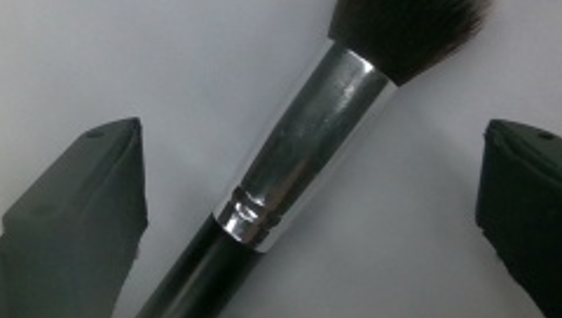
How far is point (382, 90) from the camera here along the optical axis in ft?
0.370

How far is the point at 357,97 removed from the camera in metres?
0.113

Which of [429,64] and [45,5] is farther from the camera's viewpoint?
[45,5]

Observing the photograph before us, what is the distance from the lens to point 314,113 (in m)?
0.115

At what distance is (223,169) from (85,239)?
0.225 feet

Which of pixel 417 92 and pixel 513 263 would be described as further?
pixel 417 92

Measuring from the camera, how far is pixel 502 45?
125 mm

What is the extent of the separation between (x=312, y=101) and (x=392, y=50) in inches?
0.82

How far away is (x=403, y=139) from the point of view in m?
0.130

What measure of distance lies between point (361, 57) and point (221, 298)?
0.067 meters

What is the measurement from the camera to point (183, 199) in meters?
0.139

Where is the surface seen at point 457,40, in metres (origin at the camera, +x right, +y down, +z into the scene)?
(0.038, -0.025, 0.108)

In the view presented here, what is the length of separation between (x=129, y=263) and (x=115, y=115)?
60 mm

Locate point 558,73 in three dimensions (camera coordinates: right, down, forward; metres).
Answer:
(0.067, -0.021, 0.124)

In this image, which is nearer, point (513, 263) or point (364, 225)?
point (513, 263)

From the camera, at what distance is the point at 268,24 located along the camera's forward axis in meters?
0.132

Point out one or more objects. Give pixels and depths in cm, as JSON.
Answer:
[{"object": "brush", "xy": [303, 148], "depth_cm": 11.6}]

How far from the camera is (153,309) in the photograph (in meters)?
0.128
